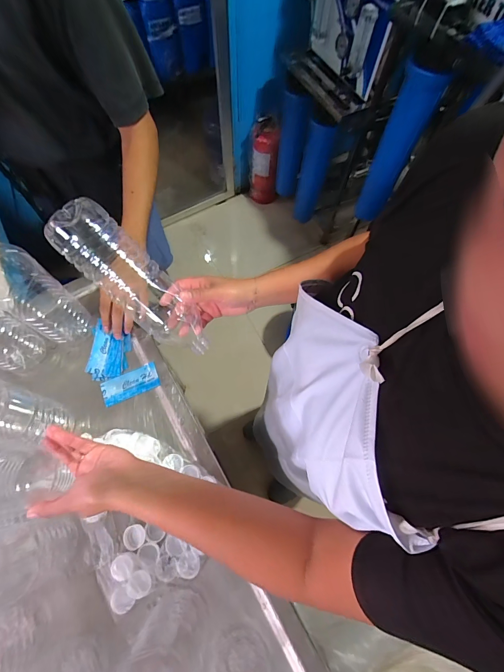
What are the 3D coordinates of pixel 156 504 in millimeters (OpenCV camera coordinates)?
(-102, 179, 338)

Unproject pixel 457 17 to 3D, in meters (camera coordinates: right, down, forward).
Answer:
(0.471, -0.730, 0.729)

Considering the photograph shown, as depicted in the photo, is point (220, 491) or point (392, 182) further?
point (392, 182)

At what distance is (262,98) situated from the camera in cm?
135.6

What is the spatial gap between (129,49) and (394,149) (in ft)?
2.63

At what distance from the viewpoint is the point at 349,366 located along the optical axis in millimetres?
282

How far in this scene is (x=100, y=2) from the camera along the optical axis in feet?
1.53

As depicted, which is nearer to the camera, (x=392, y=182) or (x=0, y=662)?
(x=0, y=662)

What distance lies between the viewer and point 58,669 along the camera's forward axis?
393 millimetres

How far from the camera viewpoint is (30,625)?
1.370 ft

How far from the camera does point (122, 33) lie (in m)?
0.51

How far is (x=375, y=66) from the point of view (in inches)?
39.80

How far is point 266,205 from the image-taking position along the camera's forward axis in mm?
1809

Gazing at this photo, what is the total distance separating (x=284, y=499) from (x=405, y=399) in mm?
1120

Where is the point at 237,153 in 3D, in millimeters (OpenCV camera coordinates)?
(-73, -947, 1649)

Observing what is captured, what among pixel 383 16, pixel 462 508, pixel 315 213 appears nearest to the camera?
pixel 462 508

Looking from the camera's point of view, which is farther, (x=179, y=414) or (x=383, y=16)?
(x=383, y=16)

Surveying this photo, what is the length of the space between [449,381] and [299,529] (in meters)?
0.23

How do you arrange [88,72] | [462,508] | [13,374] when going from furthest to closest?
[13,374], [88,72], [462,508]

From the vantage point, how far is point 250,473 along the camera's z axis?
2.25 m

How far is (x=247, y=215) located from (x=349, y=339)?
160.3 cm

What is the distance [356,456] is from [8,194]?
152.1cm

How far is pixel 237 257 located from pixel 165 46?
4.125 feet
